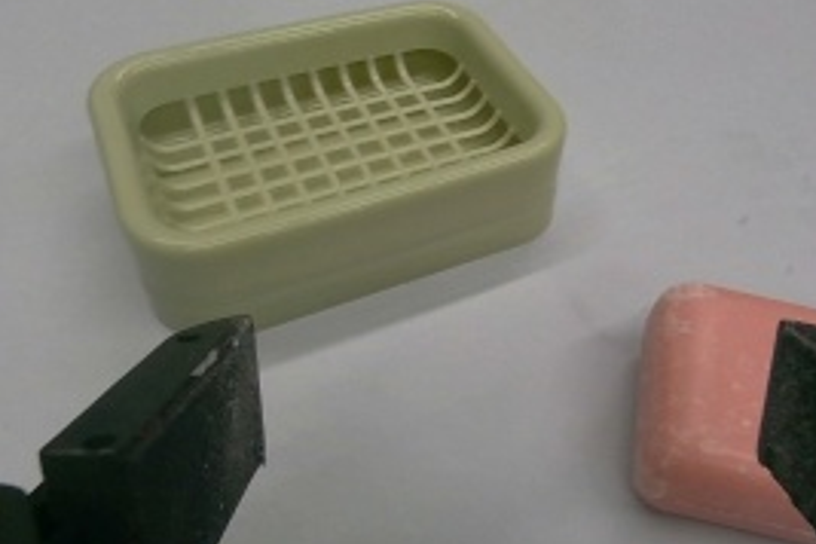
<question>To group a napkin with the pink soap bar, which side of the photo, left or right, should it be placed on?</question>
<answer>right</answer>
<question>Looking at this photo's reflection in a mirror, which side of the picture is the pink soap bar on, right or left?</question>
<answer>left</answer>
